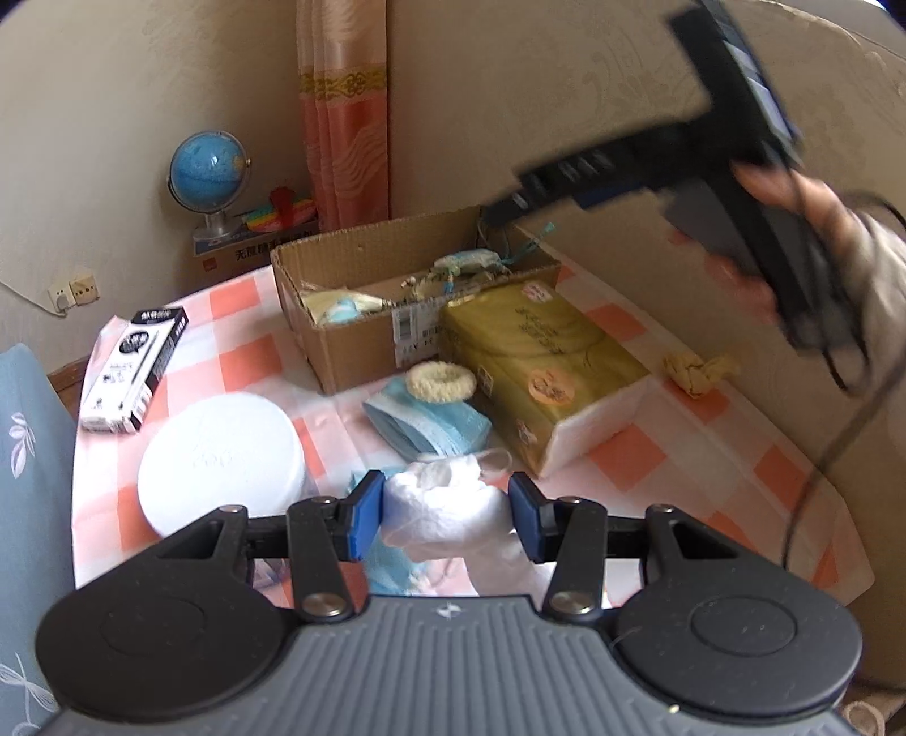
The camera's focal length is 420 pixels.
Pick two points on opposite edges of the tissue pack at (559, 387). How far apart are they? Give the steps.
Real span: about 14.4 cm
Endpoints: (474, 294), (606, 439)
Span in pixels = sqrt((606 - 474)^2 + (439 - 294)^2) = 196 px
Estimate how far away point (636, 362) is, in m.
0.272
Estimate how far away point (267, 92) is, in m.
0.876
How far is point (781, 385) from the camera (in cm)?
30.0
